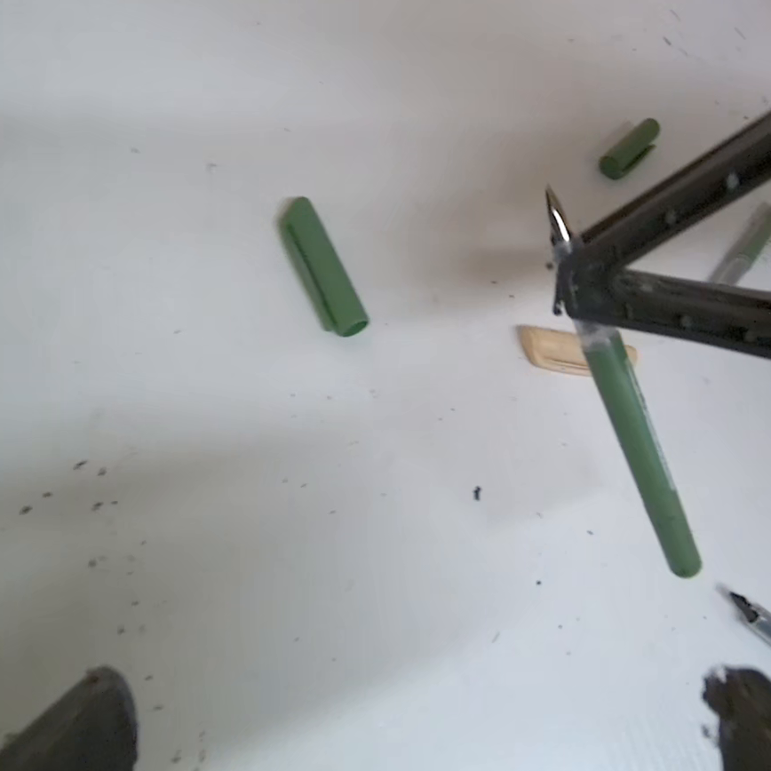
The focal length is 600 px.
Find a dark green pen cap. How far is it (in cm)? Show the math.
Position in the image: (314, 257)
Opposite edges: (288, 205), (352, 334)
Size in pixels = √((352 − 288)² + (334 − 205)²) = 144 px
Real size ≈ 5.8 cm
Distance = focal length × real size ÷ size in pixels = 600 × 5.8 ÷ 144 = 24.2 cm
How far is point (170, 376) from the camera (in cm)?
21.0
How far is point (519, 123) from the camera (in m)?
0.334
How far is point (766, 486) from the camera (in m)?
0.302
